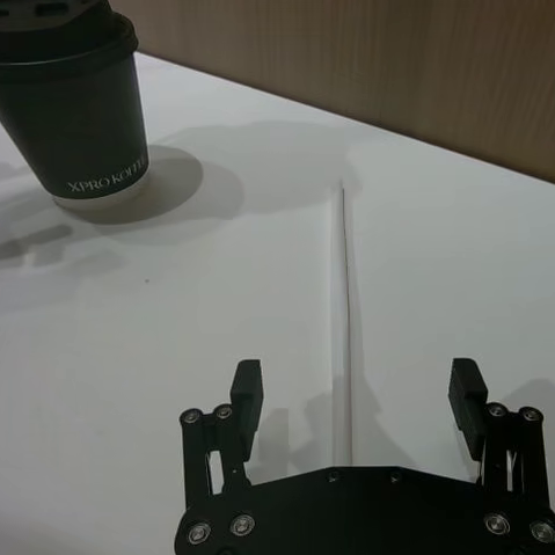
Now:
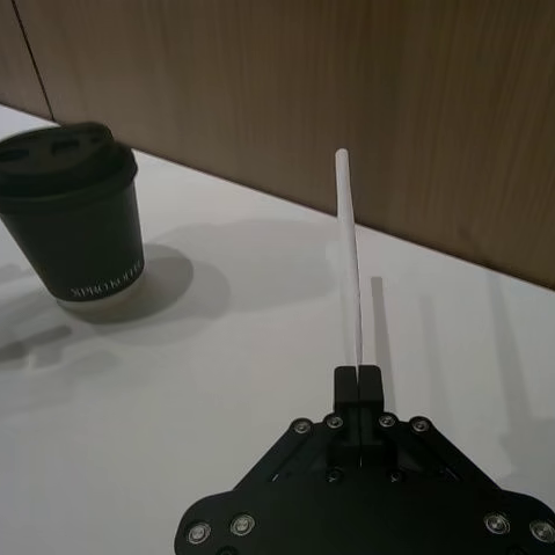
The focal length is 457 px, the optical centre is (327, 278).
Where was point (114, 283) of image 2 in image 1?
[116, 178]
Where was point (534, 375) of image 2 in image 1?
out of view
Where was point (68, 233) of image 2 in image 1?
[61, 112]
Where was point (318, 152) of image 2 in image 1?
[341, 42]
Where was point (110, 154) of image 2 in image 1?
[105, 23]
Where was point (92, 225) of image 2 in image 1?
[87, 104]
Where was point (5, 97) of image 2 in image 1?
out of view
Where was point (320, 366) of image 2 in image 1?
[345, 271]
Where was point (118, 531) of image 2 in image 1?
[126, 432]
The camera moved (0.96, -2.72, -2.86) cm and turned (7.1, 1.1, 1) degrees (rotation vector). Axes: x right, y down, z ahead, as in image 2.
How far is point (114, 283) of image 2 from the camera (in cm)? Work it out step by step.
In image 1: (116, 178)
Lens distortion: small
With the camera's turn undone = (116, 178) rotated by (-7.1, -1.1, -1) degrees = (108, 239)
Disparity in y = 239 - 283 = -44 px
Pixels from centre = 239 - 278 = -39 px
Depth = (focal length * move down - pixels from centre * move ahead) / disparity = (457 * (-2.72) - (-39) * (-2.86)) / (-44) = (-1243.04 - 111.54) / (-44) = -1354.58 / (-44) = 30.8 cm
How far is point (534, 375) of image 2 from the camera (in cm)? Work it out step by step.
In image 1: out of view, so can't triangulate
Depth: about 28.2 cm
